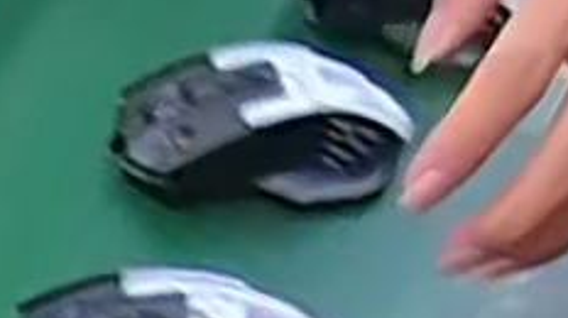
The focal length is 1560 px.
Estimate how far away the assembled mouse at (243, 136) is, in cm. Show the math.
Edge pixels: (114, 117), (413, 130)
Actual size ~ 11.9 cm
Apparent size = sqrt((413 - 114)**2 + (130 - 117)**2) = 299 px
Distance from the camera = focal length * actual size / apparent size = 1560 * 11.9 / 299 = 62.1 cm
